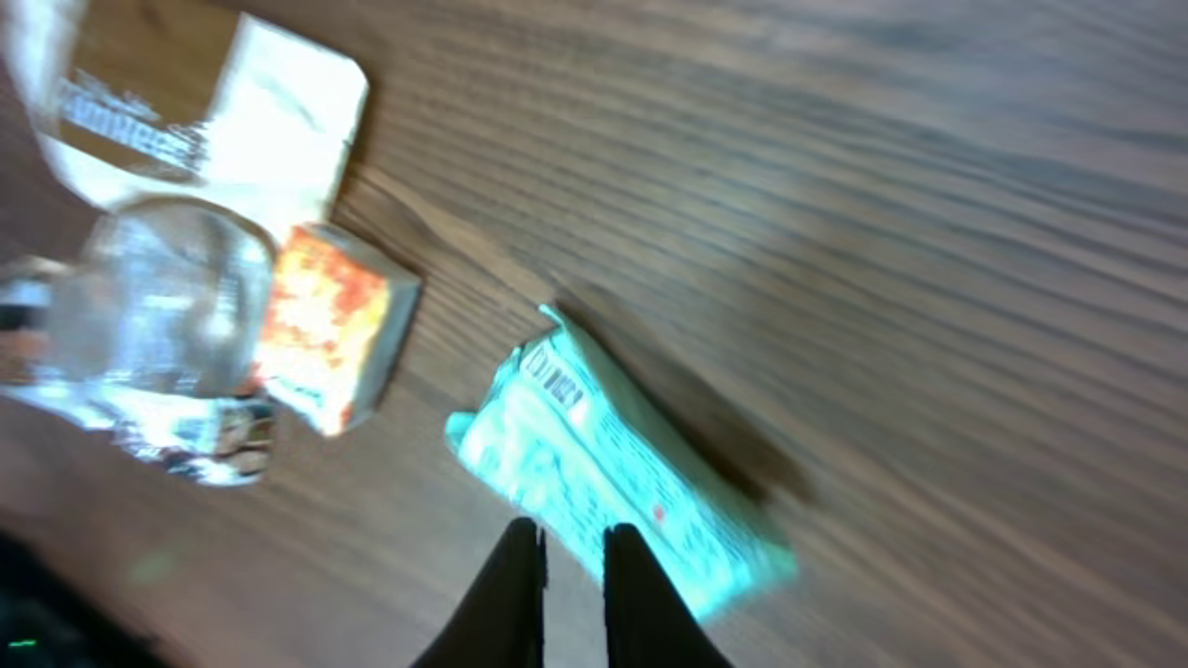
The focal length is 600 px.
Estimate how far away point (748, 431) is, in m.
0.214
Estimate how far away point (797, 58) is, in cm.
18.0
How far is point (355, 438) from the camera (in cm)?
28.1
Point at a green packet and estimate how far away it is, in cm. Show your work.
Position in the image: (567, 442)
Opposite edges: (497, 371), (728, 602)
Apparent size = √((728 − 497)² + (602 − 371)²) = 327 px
Physical size ≈ 11.2 cm
Depth = focal length × physical size / apparent size = 600 × 11.2 / 327 = 20.6 cm
